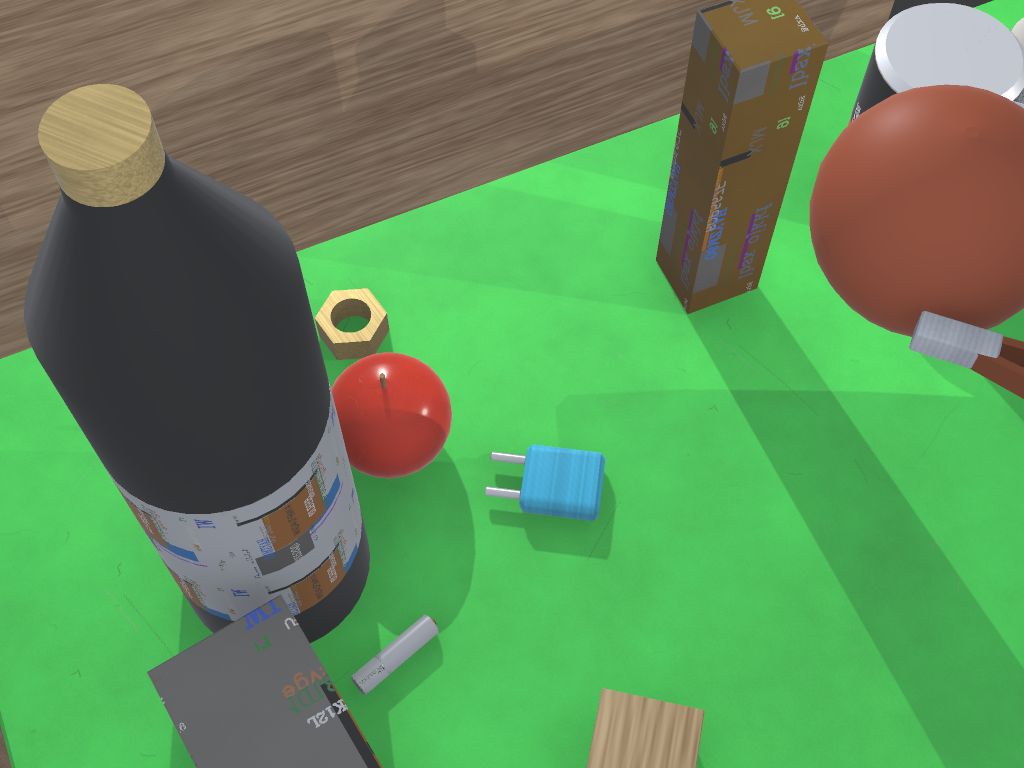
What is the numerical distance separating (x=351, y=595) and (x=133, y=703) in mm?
108

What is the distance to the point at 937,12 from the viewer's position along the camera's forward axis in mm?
645

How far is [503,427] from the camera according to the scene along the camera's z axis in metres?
0.654

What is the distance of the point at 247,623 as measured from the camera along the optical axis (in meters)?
0.509

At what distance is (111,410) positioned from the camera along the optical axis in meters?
0.397

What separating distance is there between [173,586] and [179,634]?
0.079 ft

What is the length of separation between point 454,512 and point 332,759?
17.1 cm

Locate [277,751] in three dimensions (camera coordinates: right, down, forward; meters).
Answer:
(-0.087, 0.137, 0.485)

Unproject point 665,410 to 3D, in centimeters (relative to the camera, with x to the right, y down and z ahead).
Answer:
(7.8, 1.3, 65.9)

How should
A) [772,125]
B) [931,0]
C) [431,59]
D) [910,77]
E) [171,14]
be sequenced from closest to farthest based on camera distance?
1. [772,125]
2. [910,77]
3. [171,14]
4. [431,59]
5. [931,0]

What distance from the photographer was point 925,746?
0.575m

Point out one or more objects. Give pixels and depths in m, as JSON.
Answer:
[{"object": "bottle", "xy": [194, 368], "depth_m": 0.390}, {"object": "box", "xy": [736, 144], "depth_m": 0.571}]

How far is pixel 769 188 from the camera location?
2.014 feet

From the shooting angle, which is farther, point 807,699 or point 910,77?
point 910,77

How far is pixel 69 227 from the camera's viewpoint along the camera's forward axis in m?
0.368

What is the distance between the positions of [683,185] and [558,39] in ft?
1.379

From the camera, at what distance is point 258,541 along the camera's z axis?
491 mm

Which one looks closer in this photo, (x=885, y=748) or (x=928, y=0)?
(x=885, y=748)
